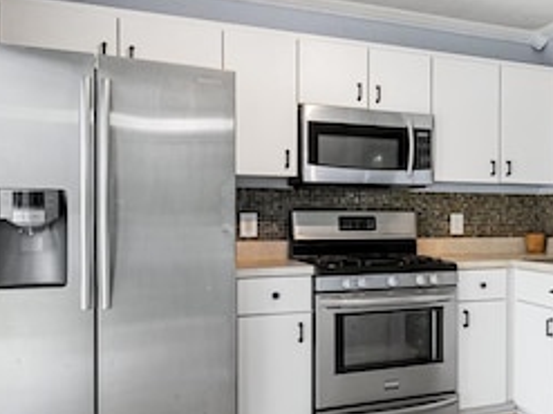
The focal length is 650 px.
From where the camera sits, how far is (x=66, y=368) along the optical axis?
2805 millimetres

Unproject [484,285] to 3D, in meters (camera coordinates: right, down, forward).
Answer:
(1.18, 0.44, 3.50)

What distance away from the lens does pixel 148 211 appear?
287cm

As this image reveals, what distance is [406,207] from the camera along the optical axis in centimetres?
407

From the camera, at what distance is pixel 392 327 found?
3.37 m

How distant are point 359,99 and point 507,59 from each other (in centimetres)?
132

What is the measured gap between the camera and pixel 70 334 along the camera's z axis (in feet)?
9.21

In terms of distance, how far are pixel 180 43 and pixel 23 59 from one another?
0.90 metres

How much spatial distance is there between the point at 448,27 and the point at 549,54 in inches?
30.5

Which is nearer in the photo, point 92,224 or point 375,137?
point 92,224

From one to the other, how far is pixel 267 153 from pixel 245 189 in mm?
380

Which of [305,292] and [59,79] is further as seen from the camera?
[305,292]

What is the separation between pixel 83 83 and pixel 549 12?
2778 mm

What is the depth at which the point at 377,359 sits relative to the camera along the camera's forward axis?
3.35 meters

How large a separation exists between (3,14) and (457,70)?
236cm

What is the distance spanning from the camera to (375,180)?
11.9 ft

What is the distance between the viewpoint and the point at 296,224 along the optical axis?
3862mm

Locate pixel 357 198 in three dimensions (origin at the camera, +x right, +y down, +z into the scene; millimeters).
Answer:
(516, -58, 3991)

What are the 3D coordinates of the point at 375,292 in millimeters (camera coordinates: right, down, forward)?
(523, 438, 3323)

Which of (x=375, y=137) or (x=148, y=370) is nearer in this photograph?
(x=148, y=370)

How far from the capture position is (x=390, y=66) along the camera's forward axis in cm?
376
